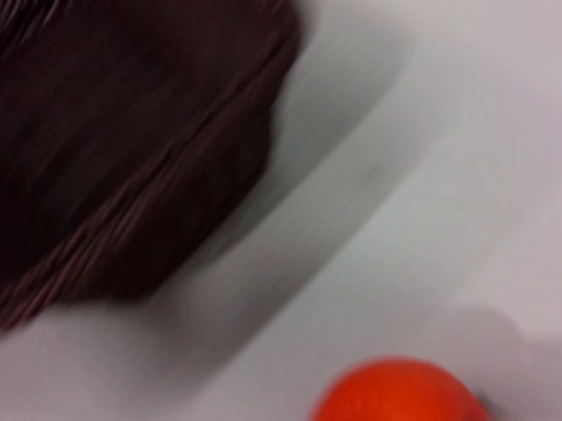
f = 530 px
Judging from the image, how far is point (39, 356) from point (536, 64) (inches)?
13.8

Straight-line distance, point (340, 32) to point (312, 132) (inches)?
3.0

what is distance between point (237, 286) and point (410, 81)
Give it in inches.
6.5

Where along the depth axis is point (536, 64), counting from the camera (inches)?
12.2

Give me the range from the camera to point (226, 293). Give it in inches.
12.4

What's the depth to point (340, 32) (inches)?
14.2

